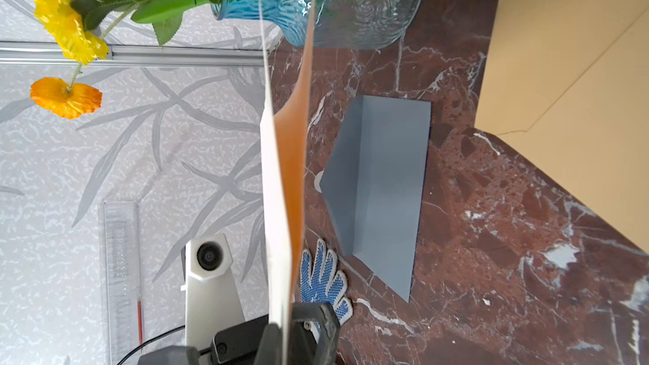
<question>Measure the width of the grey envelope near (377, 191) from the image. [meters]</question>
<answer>0.128 meters</answer>
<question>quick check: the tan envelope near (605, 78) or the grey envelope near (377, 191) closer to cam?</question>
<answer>the tan envelope</answer>
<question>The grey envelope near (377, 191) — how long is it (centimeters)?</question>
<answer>21.7 centimeters</answer>
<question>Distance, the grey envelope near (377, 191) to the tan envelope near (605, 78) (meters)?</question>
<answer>0.236 meters</answer>
